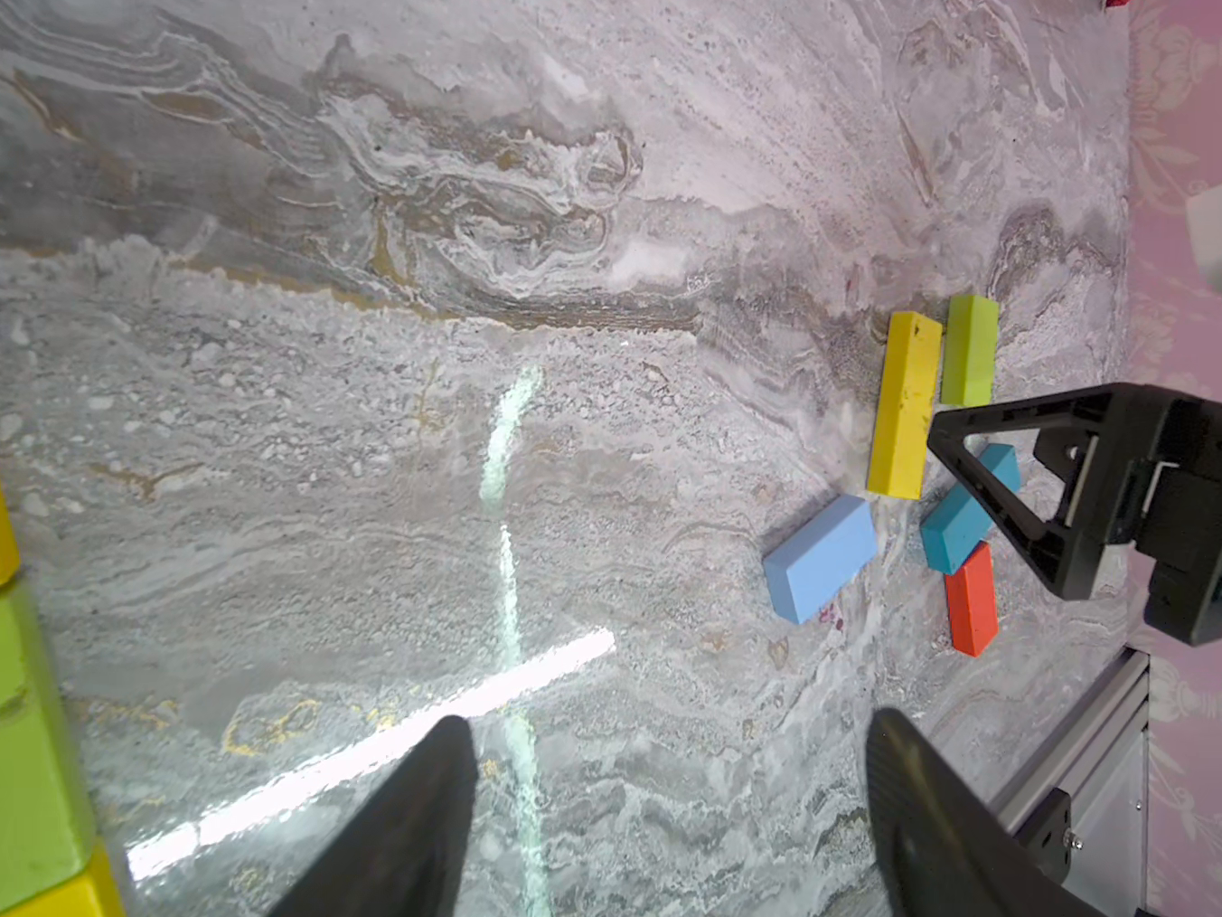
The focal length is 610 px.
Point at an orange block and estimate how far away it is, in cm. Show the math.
Position in the image: (971, 598)
Edge pixels: (967, 559), (977, 656)
Apparent span = sqrt((977 - 967)^2 + (656 - 559)^2) = 98 px
True span ≈ 6.0 cm
Depth = focal length * true span / apparent span = 610 * 6.0 / 98 = 37.3 cm
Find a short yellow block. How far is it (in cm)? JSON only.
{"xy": [73, 914], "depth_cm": 13.0}
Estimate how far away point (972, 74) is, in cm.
35.9
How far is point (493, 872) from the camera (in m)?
0.205
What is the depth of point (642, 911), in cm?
24.4
